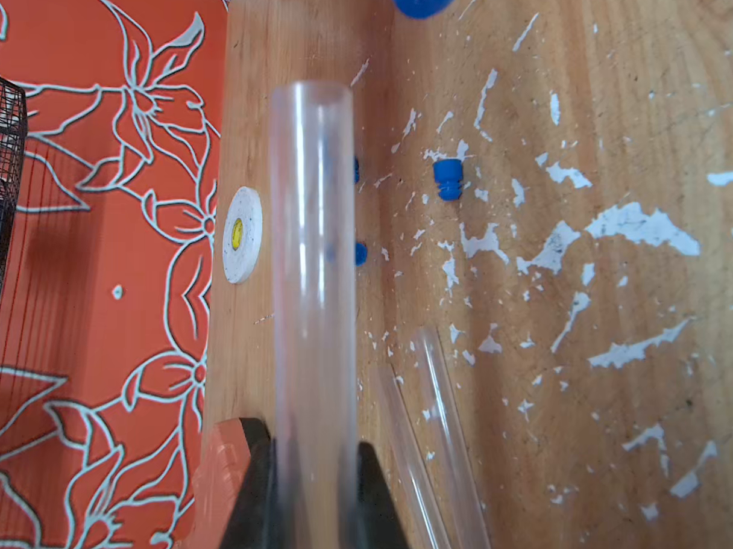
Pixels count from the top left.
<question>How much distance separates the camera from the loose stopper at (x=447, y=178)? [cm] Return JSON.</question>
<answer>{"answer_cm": 23.5}</answer>
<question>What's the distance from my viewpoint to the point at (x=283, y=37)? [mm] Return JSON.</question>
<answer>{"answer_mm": 480}</answer>
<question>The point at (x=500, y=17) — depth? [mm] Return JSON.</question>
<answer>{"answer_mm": 224}</answer>
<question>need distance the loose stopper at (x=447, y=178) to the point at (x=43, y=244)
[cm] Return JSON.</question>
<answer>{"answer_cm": 59.6}</answer>
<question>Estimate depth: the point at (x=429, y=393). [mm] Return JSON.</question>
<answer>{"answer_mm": 251}</answer>
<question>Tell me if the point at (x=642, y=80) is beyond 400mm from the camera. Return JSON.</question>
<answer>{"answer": false}</answer>
